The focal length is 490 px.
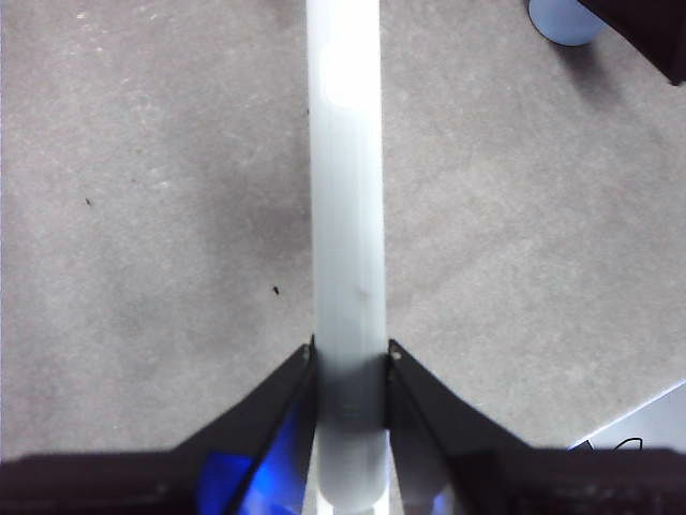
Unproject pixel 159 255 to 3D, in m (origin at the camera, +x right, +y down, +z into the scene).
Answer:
(-0.113, -0.001, 0.288)

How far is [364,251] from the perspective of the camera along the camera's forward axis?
116mm

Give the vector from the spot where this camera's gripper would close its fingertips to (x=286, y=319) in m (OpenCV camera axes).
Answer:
(-0.037, 0.009, 0.151)

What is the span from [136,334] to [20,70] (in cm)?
19.3

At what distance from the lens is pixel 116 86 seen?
1.040 ft

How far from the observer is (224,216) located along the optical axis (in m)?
0.30

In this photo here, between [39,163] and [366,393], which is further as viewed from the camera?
[39,163]

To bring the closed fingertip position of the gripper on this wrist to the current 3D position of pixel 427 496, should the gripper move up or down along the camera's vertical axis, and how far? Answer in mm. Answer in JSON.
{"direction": "down", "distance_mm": 17}

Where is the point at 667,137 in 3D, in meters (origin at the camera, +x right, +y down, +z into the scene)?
(0.218, -0.083, 0.337)

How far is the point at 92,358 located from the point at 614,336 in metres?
0.30

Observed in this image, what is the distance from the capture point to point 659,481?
0.05 metres

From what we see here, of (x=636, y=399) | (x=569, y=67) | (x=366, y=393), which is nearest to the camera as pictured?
(x=366, y=393)

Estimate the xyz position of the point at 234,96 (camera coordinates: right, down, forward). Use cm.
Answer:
(-7.7, -10.7, 32.2)

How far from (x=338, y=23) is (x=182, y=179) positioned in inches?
8.43

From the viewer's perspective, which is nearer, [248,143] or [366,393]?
[366,393]

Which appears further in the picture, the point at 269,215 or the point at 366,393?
the point at 269,215

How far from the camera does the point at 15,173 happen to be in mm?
296

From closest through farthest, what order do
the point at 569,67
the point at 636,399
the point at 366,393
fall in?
the point at 366,393, the point at 636,399, the point at 569,67

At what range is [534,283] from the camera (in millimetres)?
301

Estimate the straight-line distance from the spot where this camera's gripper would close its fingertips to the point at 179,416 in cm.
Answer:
17.2

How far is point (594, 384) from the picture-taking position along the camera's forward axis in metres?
0.29

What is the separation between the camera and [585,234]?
31.3cm

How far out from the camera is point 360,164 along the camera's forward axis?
11.5cm

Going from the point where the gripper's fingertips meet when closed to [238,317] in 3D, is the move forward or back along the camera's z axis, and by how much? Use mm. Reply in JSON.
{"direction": "forward", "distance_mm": 149}

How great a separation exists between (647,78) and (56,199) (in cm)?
40.4

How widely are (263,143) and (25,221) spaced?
0.15 m
